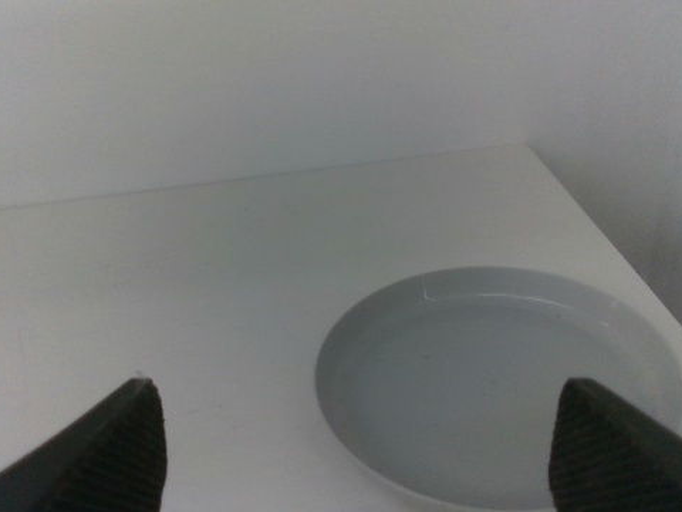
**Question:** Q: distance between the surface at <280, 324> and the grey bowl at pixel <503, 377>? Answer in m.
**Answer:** approximately 0.145 metres

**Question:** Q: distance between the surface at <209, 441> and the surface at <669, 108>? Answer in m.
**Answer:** approximately 0.543 metres

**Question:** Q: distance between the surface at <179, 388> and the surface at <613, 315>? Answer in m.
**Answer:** approximately 0.257 metres

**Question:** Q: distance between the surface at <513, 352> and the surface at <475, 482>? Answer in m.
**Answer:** approximately 0.099 metres

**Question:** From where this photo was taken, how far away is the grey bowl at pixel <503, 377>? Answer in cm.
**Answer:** approximately 36.2 centimetres

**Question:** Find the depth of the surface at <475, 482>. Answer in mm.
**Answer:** approximately 303 millimetres

